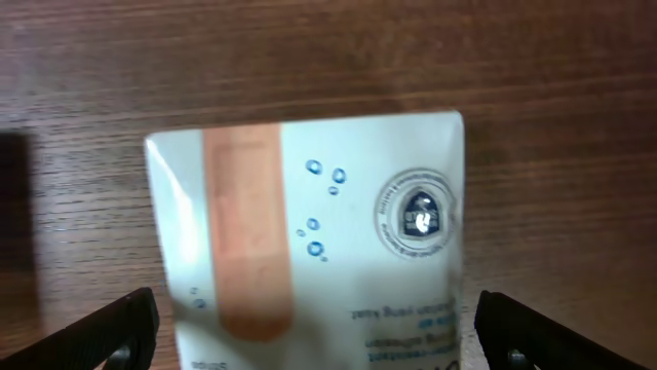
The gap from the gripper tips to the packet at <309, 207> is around 3.1 cm.
